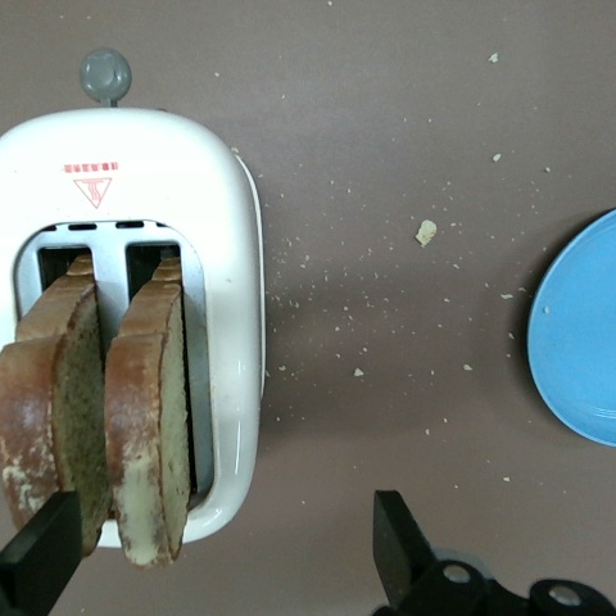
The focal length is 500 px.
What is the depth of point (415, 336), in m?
0.398
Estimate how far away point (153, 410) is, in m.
0.167
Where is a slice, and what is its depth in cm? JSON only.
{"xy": [145, 397], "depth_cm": 16.7}
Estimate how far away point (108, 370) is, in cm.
17.0
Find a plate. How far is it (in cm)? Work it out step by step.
Location: (596, 339)
Endpoints: (596, 221), (596, 440)
Apparent size = 440 - 221 = 219 px
Physical size: about 17.5 cm
Depth = focal length * physical size / apparent size = 500 * 17.5 / 219 = 40.0 cm
